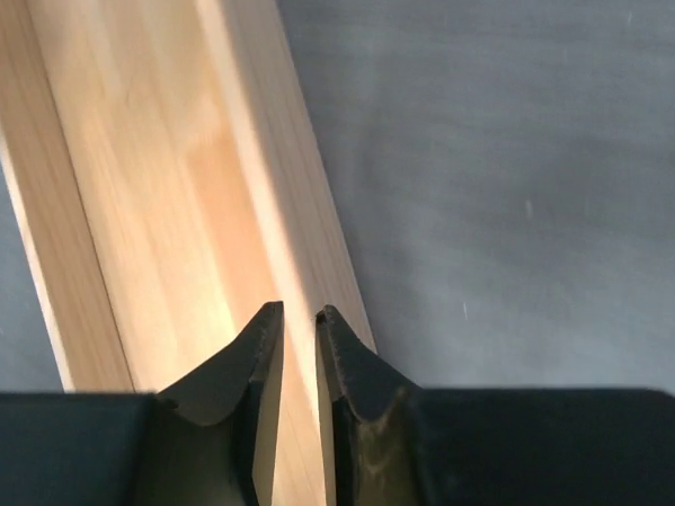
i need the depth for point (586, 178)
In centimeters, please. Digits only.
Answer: 21.1
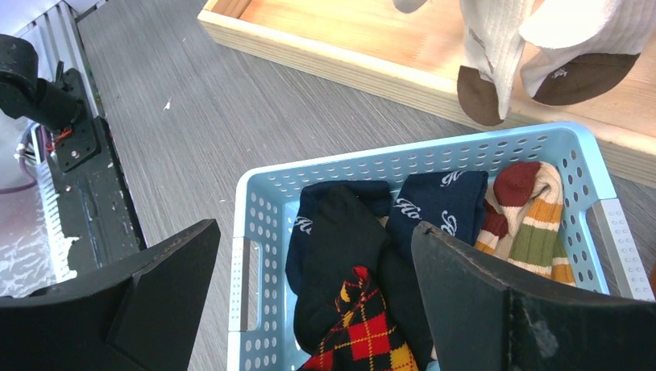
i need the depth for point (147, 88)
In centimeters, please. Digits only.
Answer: 53.3
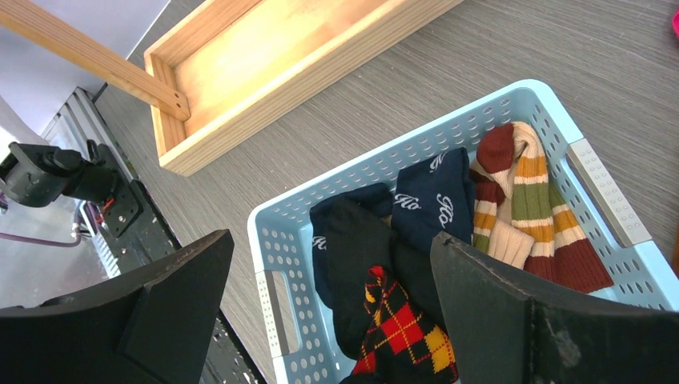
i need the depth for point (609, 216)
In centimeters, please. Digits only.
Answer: 23.4
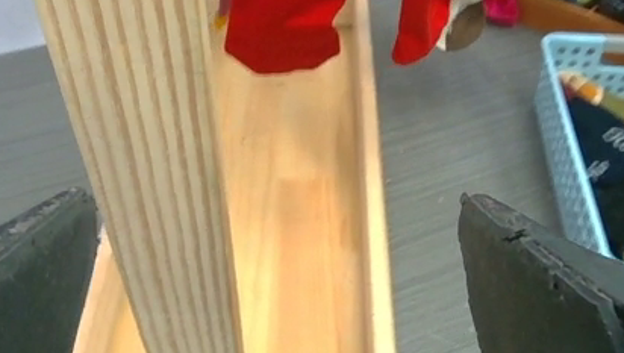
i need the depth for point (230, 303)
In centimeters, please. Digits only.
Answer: 29.3
